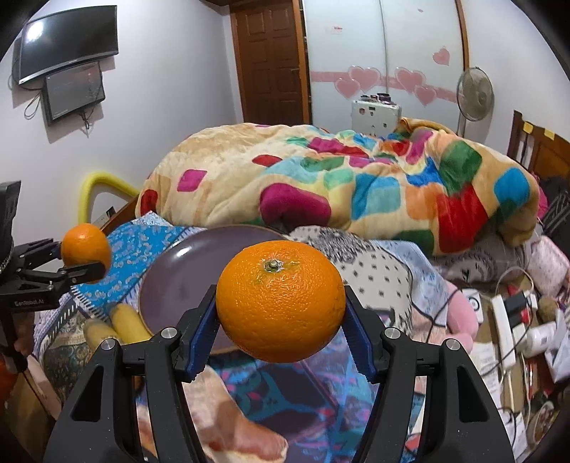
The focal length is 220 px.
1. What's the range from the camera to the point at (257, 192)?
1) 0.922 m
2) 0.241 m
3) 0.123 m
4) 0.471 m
4
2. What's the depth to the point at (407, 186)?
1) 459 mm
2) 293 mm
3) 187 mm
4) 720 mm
1
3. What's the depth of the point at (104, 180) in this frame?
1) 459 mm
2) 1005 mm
2
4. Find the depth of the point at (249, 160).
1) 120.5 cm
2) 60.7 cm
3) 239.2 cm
2
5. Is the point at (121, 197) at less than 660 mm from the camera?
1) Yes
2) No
2
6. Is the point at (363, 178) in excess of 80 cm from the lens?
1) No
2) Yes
1
